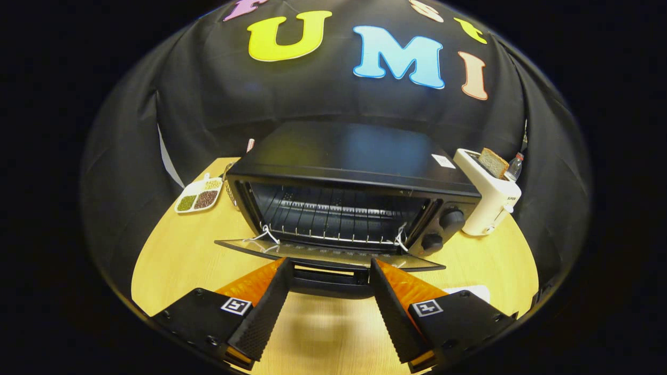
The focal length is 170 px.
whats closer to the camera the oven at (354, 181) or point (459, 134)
oven at (354, 181)
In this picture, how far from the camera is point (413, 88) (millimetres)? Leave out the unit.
470
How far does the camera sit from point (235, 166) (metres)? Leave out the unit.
0.196
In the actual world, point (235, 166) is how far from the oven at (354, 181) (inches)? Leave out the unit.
6.0
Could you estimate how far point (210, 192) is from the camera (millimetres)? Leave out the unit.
416
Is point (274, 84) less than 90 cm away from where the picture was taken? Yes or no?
yes
